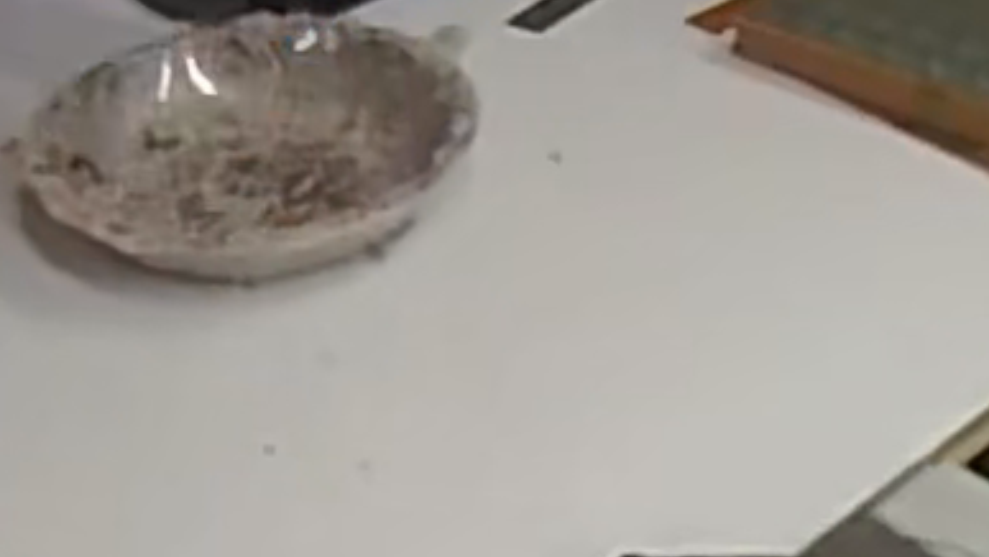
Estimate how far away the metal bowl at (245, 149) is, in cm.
79.1
